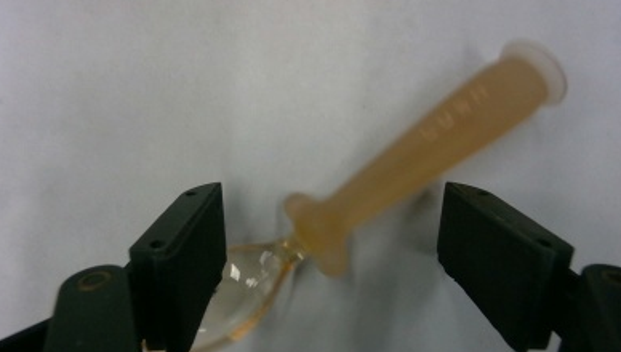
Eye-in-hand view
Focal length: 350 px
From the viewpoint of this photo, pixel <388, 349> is 10.4 centimetres away.
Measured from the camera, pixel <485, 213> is 7.4 centimetres away.
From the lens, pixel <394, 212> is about 10.5 centimetres away.
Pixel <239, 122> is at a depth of 10.8 centimetres.
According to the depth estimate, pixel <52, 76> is 11.1 centimetres from the camera.
